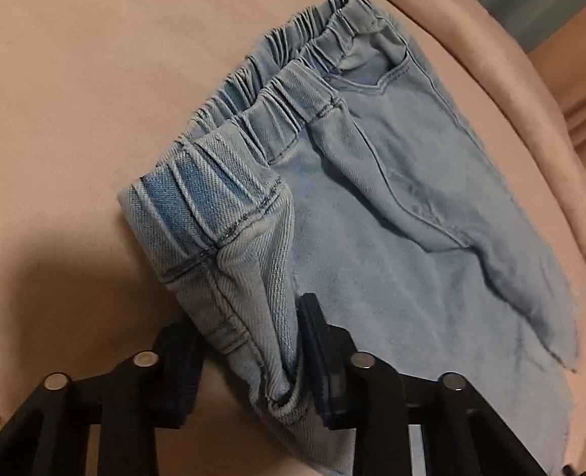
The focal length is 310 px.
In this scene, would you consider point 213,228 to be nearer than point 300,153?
Yes

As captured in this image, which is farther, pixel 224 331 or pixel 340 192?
pixel 340 192

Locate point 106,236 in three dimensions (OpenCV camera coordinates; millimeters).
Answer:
(-69, 0, 102)

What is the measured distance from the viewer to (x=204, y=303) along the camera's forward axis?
85 mm

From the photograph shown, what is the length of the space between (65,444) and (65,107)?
0.438 ft

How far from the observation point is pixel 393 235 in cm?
17.1

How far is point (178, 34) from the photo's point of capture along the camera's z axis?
15.2 cm

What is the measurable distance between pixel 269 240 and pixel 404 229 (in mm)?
106

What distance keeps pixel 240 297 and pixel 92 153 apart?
0.088 metres

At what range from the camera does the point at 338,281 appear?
0.449 ft

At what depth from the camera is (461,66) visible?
1.517 ft

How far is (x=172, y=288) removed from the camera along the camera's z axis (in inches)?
3.31

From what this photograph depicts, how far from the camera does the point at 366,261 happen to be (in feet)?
0.493

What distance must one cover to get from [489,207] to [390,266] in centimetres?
18.1

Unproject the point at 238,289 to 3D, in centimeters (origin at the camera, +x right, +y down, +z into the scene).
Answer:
(-1.5, 1.4, 8.5)

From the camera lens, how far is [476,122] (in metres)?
0.361

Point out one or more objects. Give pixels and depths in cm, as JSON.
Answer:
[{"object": "pink bed", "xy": [31, 102], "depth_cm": 9.6}]

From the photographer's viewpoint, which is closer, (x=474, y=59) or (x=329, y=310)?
(x=329, y=310)
